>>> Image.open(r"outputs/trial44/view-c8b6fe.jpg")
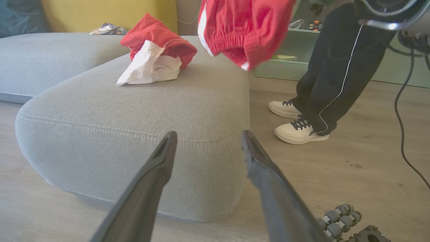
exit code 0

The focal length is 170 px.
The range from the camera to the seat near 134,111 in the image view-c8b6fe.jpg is 33 centimeters.
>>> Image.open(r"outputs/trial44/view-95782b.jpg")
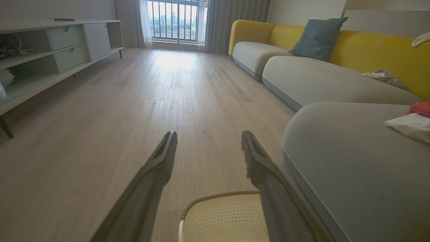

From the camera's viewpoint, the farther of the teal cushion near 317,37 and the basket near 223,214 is the teal cushion.
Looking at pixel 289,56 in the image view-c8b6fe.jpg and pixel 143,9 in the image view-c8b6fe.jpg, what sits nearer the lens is pixel 143,9 in the image view-c8b6fe.jpg.
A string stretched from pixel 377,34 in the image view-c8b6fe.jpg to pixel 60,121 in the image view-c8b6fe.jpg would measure 90 centimeters.
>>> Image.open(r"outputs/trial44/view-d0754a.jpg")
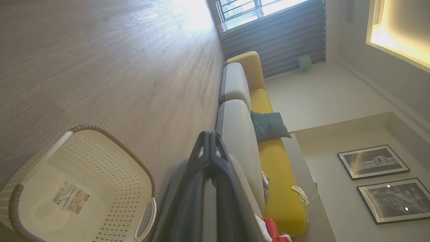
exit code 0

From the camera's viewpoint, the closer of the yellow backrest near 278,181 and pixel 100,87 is pixel 100,87.
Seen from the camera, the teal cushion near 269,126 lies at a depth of 202 centimeters.
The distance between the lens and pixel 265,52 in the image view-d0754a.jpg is 347 centimeters.
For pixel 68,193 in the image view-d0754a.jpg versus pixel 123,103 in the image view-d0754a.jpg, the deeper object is pixel 123,103 in the image view-d0754a.jpg.
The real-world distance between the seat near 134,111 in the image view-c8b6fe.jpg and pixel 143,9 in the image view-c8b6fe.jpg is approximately 105 centimeters.
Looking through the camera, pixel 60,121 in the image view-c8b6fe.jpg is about 33 centimeters away.
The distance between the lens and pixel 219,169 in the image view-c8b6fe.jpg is 31 centimeters.
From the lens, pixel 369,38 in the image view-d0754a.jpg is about 235 centimeters away.
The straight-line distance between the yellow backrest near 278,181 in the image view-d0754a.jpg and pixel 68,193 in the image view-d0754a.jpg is 159 centimeters.
